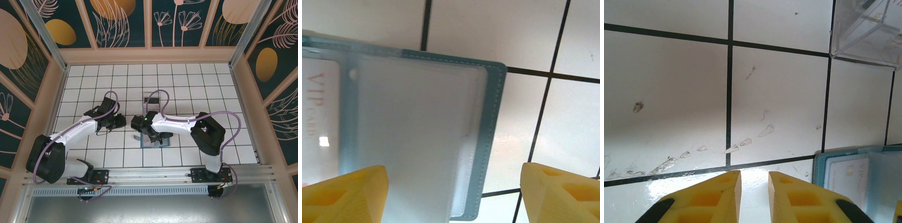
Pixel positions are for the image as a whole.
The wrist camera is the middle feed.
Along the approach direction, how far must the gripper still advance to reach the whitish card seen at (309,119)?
1.4 centimetres.
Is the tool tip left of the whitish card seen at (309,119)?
No.
